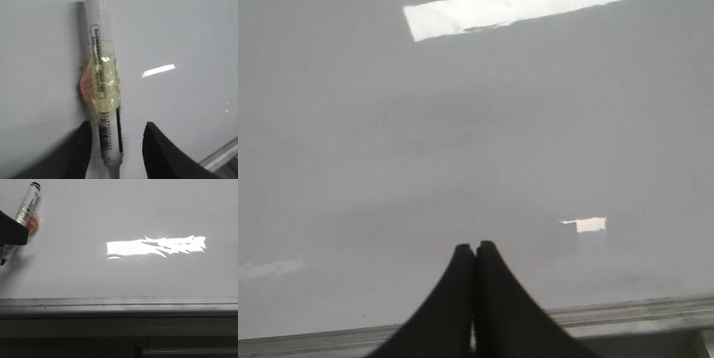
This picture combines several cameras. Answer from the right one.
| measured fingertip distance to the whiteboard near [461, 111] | 5.6 in |
